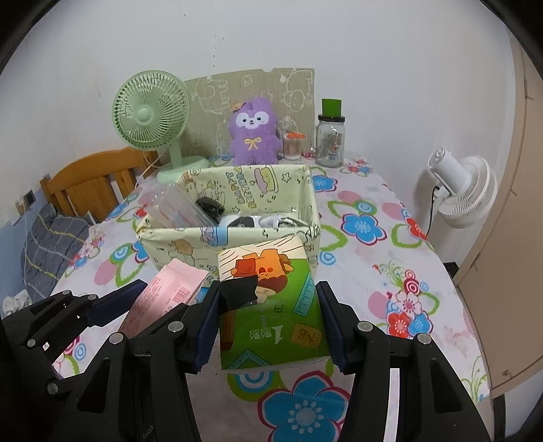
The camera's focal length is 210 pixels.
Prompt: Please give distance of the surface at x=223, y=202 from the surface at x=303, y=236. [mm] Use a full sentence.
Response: The distance from the surface at x=223, y=202 to the surface at x=303, y=236 is 193 mm.

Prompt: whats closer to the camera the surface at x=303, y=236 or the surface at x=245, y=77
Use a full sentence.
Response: Of the surface at x=303, y=236 and the surface at x=245, y=77, the camera is closer to the surface at x=303, y=236.

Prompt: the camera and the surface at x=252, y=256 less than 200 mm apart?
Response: yes

